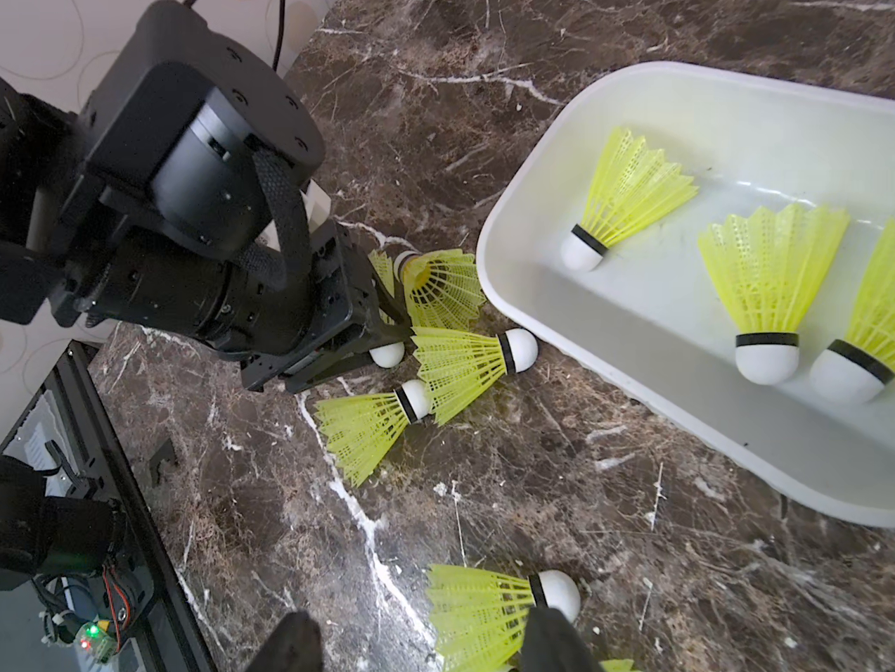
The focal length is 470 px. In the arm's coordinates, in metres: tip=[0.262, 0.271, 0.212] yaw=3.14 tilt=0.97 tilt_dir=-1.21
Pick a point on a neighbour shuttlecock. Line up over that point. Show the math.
Neighbour shuttlecock: at (482, 602)
Going straight down, the gripper lands at: (594, 606)
Offset right in the image ~ -0.050 m
Offset up in the image ~ 0.002 m
Image right, in the arm's axes = (cos(yaw), sin(yaw)) = (cos(3.14), sin(3.14)) = (-1.000, 0.002)
Image up, in the arm's axes = (-sin(yaw), cos(yaw)) = (-0.002, -1.000)
Move = offset right * image right + offset up * image up = -0.050 * (-1.000, 0.002) + 0.002 * (-0.002, -1.000) = (0.050, -0.002) m
New position = tip + move = (0.262, 0.271) + (0.050, -0.002) = (0.312, 0.269) m
Distance to move = sqrt(0.050**2 + (-0.002)**2) = 0.050 m
Already lined up (within 0.02 m)? 0.050 >= 0.02, so no
